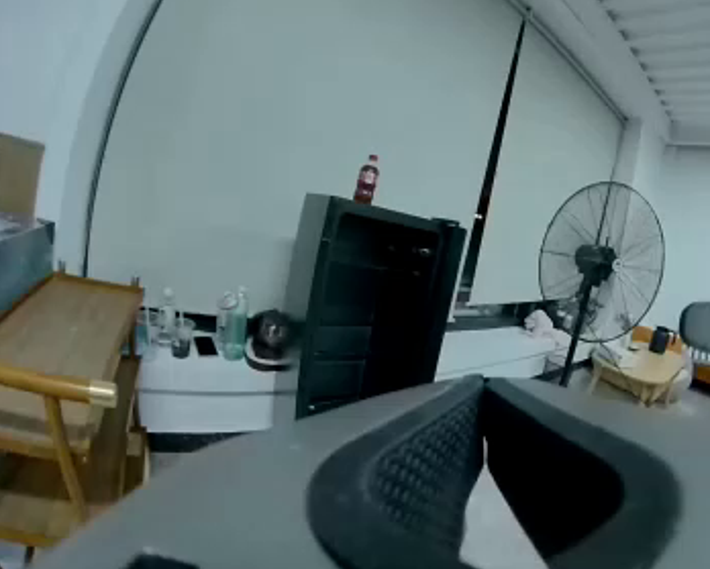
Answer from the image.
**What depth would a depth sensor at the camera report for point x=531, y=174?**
1.70 m

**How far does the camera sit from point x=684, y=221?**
2.12 m

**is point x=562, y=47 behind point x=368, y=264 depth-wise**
Yes

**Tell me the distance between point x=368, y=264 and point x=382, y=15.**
1.16 m

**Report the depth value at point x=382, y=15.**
1.12 m

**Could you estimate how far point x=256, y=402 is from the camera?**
1.22 m

